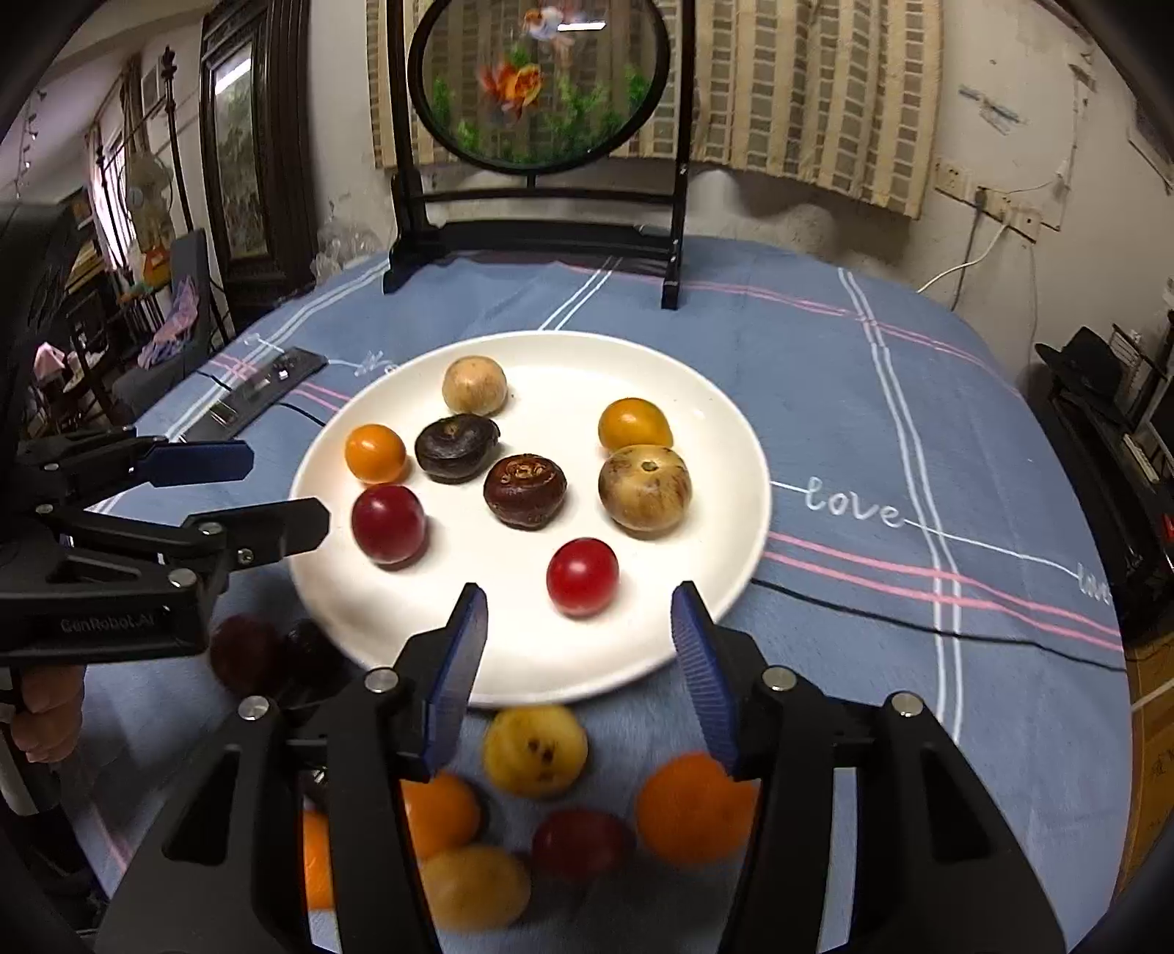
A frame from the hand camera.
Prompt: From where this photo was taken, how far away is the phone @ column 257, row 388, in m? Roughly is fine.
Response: 0.34 m.

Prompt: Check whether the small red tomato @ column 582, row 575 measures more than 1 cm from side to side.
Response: Yes.

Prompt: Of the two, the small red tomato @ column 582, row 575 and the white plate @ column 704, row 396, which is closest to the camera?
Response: The small red tomato.

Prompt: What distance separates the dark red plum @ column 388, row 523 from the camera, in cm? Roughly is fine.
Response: 19 cm.

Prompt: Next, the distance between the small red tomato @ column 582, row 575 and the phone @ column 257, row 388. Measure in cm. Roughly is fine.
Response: 36 cm.

